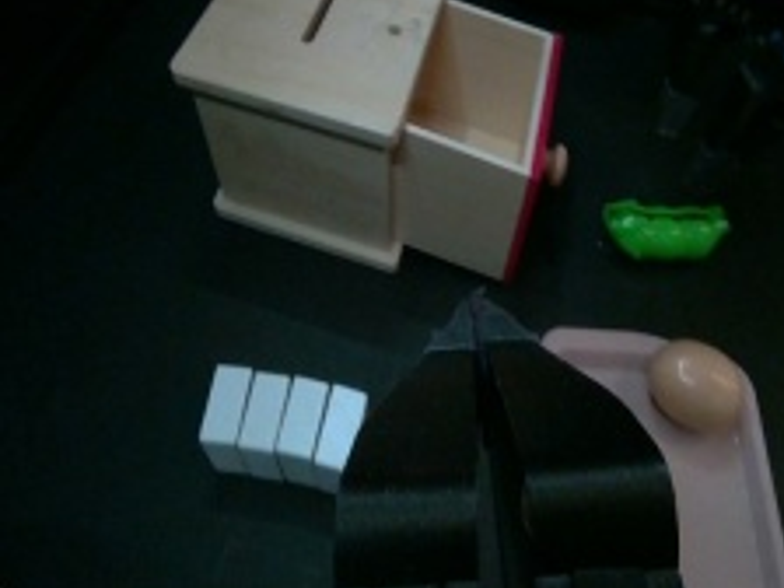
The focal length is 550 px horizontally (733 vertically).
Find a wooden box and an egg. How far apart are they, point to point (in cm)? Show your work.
Wooden box: pixel (355, 110), depth ≈ 32.3 cm
Egg: pixel (694, 386), depth ≈ 32.6 cm
Difference across the image ≈ 23.6 cm
Depth difference = 32.6 − 32.3 = 0.3 cm
Straight-line distance = √(difference across the image² + depth difference²) = √(23.6² + 0.3²) = 23.6 cm
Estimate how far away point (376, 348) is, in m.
0.367
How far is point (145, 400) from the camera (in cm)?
33.6
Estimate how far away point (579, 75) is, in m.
0.514
